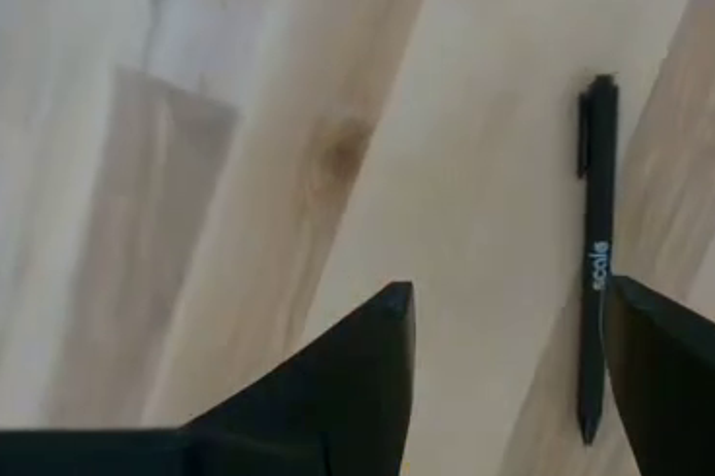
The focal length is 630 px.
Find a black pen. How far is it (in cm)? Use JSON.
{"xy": [599, 100], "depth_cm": 22.1}
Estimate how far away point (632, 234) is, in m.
0.238
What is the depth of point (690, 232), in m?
0.241
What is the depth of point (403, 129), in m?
0.219
